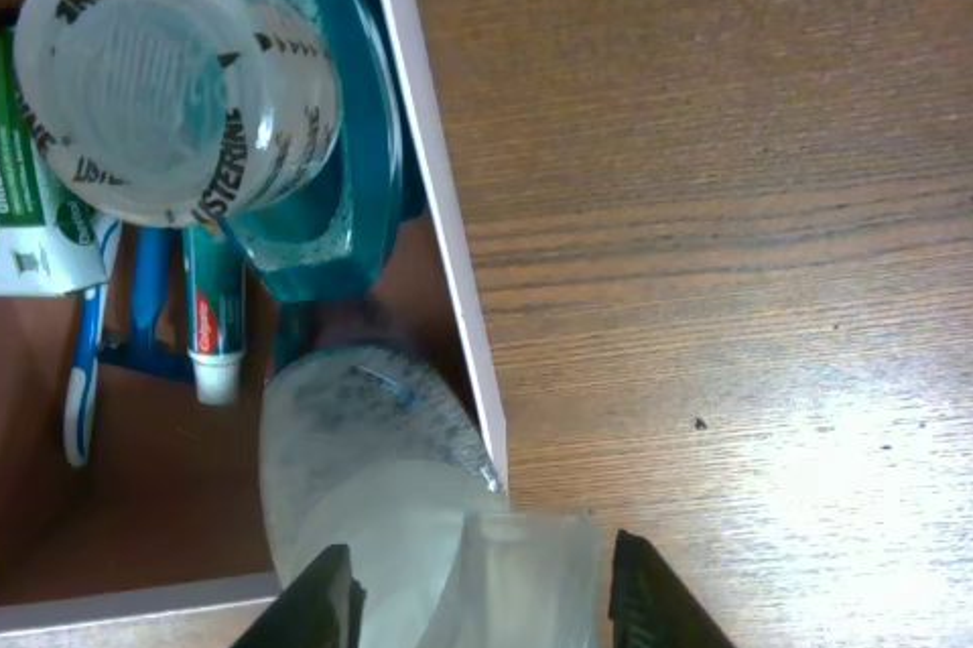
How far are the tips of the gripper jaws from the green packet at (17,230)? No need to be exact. about 0.21 m
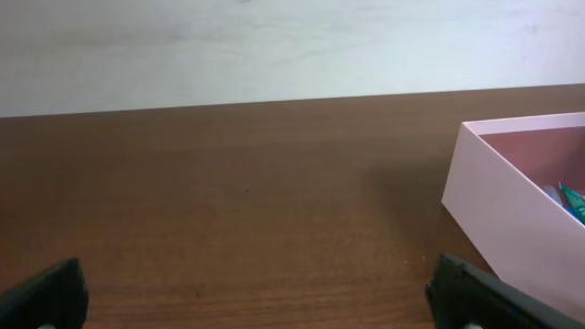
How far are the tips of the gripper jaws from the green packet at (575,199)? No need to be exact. about 0.38 m
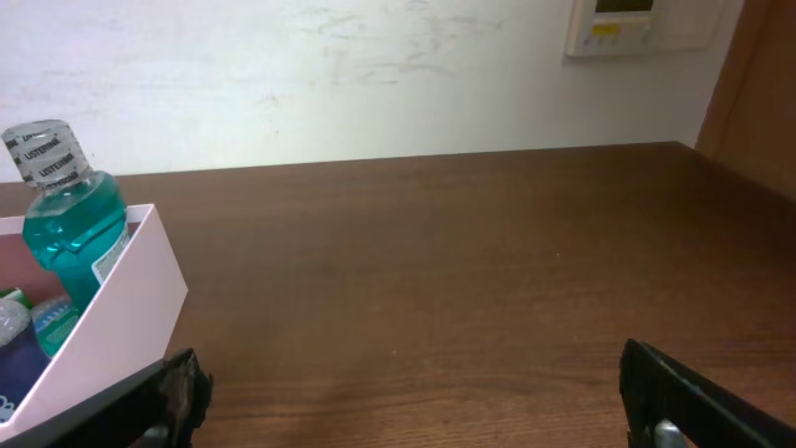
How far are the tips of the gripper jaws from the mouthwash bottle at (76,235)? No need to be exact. about 0.24 m
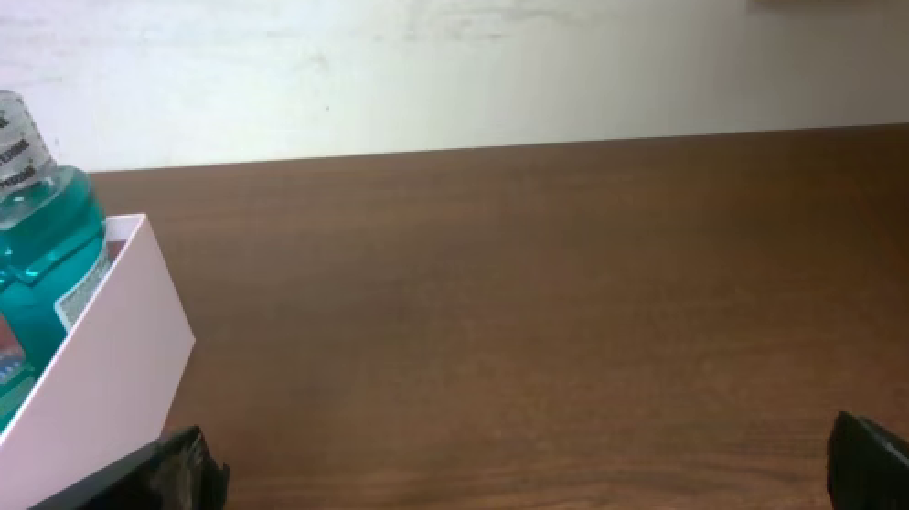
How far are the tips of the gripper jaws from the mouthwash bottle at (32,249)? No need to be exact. about 0.24 m
